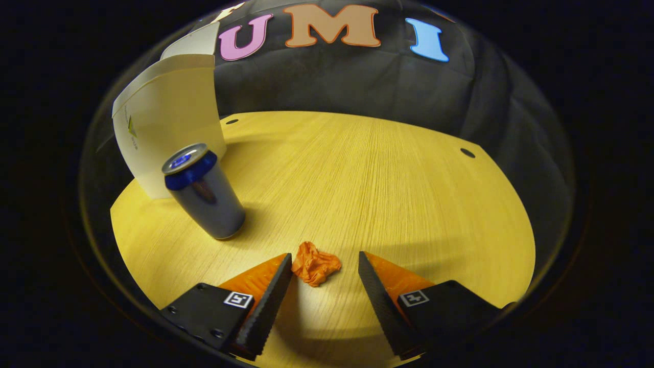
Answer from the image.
* **the surface at (x=203, y=239) camera depth:** 156 millimetres
* **the surface at (x=203, y=240) camera distance:** 156 millimetres
* **farther from viewpoint the surface at (x=283, y=194) vs the surface at (x=348, y=106):** the surface at (x=348, y=106)
* **real distance the surface at (x=348, y=106) to the surface at (x=203, y=239):** 592 millimetres
